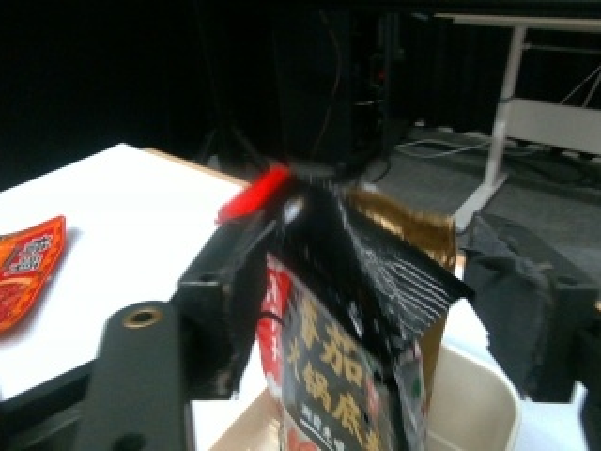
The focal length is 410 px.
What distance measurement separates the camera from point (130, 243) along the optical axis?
508mm

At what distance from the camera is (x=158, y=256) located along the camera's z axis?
48.0 centimetres

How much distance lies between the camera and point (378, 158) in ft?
6.440

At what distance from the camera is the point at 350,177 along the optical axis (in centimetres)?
191.0

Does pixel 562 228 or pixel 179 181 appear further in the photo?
pixel 562 228

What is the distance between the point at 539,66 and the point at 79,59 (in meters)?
1.658

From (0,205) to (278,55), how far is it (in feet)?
3.560

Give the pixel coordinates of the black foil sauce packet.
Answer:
(352, 376)

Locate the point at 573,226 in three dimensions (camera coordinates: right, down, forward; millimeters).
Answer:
(1020, 4, 1455)

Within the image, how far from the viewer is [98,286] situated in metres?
0.446

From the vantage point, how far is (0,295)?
1.418 feet

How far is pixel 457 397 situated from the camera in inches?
9.09

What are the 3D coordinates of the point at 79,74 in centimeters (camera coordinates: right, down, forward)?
(-68.2, -46.9, 130.4)

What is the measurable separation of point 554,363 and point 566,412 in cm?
27.8

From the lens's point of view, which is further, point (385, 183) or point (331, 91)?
point (385, 183)

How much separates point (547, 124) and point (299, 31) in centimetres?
96.3

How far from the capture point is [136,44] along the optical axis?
1.423 metres

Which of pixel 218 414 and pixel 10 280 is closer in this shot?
pixel 218 414
